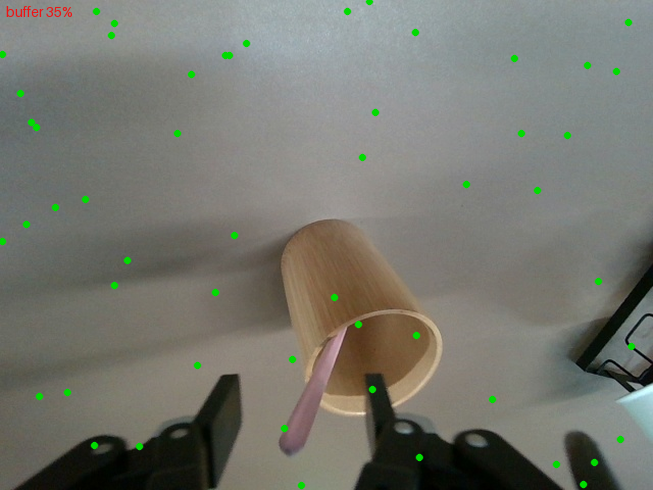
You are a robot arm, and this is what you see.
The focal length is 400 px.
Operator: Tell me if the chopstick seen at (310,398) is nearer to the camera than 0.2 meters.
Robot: Yes
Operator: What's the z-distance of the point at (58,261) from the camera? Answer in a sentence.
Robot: Its depth is about 0.281 meters.
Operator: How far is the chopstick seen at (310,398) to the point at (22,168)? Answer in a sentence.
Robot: My estimate is 0.239 meters.
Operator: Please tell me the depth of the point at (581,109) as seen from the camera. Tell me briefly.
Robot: 0.319 meters from the camera.
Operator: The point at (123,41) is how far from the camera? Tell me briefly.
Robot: Approximately 0.231 meters.
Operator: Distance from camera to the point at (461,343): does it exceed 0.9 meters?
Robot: No
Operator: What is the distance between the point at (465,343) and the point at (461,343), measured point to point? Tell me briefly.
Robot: Somewhere around 0.005 meters.
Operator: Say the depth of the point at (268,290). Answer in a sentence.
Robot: The depth is 0.330 meters.
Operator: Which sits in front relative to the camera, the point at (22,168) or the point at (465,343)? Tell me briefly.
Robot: The point at (22,168), it seems.
